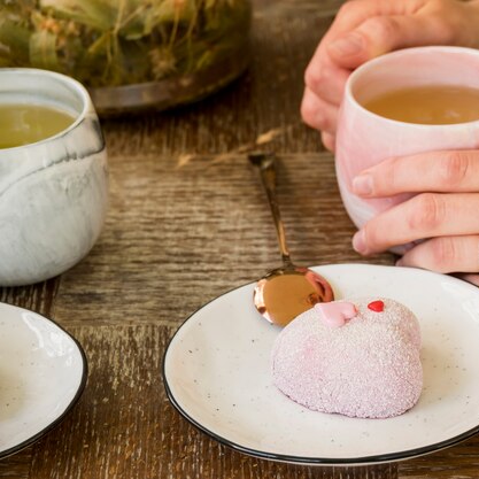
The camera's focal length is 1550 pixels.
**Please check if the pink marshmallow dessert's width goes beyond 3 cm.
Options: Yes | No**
Yes

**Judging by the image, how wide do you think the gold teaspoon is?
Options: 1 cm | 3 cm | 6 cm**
3 cm

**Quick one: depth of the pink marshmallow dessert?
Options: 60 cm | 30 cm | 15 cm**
60 cm

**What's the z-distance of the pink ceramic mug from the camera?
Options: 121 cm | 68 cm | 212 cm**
68 cm

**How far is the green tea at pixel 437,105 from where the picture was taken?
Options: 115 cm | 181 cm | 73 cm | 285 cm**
73 cm

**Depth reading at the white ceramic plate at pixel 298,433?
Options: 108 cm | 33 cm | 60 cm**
60 cm

